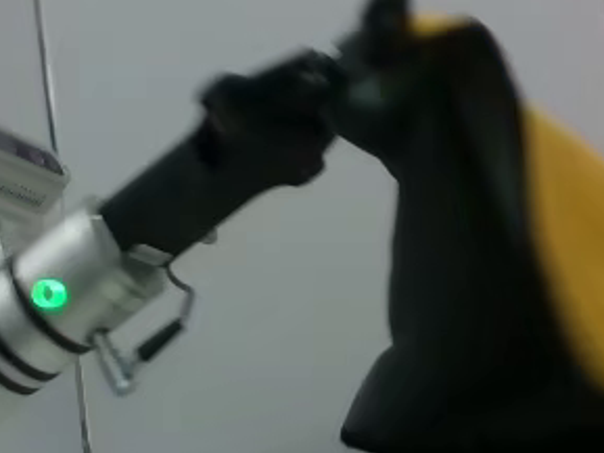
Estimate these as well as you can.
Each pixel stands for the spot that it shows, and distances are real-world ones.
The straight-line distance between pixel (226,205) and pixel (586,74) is 45.8cm.
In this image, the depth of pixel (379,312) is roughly 87.7cm.
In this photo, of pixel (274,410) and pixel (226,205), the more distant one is pixel (274,410).
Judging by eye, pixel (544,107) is 92.3cm from the camera.
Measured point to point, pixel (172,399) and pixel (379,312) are 15.6cm apart.
